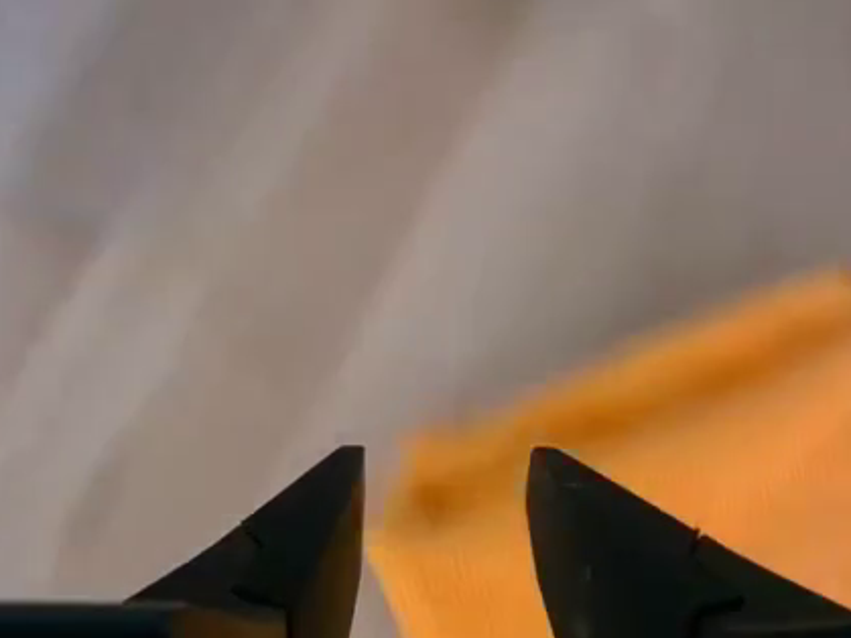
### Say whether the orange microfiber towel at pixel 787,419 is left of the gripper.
No

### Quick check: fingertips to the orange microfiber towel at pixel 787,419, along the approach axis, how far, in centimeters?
6 cm

